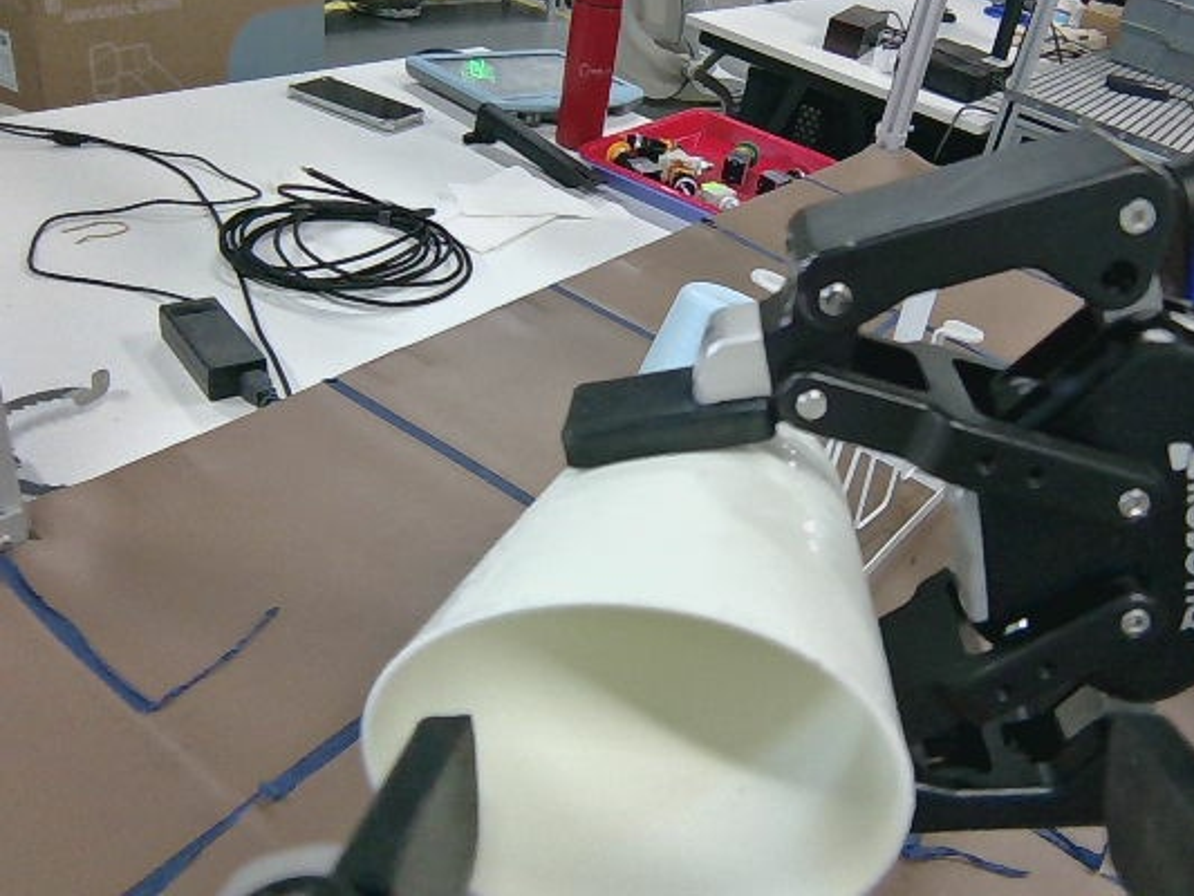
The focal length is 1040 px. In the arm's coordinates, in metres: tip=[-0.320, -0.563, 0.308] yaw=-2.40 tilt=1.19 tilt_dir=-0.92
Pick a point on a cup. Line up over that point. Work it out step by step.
Cup: at (659, 655)
Where the gripper would land: (752, 877)
Offset right in the picture ≈ -0.021 m
Offset up in the picture ≈ 0.032 m
Picture right, in the arm's axes = (cos(yaw), sin(yaw)) = (cos(-2.40), sin(-2.40)) = (-0.737, -0.675)
Picture up, in the arm's axes = (-sin(yaw), cos(yaw)) = (0.675, -0.737)
Move = offset right × picture right + offset up × picture up = -0.021 × (-0.737, -0.675) + 0.032 × (0.675, -0.737) = (0.037, -0.009) m
Goal = tip + move = (-0.320, -0.563) + (0.037, -0.009) = (-0.283, -0.572) m
Length of the move = √(0.037² + (-0.009)²) = 0.038 m
Already lined up (within 0.02 m)? 0.038 ≥ 0.02, so no
